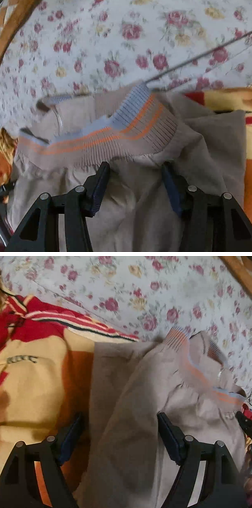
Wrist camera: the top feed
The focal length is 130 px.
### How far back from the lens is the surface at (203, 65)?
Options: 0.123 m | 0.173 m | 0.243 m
0.123 m

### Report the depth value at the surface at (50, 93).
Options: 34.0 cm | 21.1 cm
21.1 cm

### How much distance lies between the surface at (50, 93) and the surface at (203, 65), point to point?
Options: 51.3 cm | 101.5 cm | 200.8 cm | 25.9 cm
25.9 cm

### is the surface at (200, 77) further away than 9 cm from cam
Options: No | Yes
Yes

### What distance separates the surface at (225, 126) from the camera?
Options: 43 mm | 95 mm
95 mm

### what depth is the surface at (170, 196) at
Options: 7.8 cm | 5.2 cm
7.8 cm

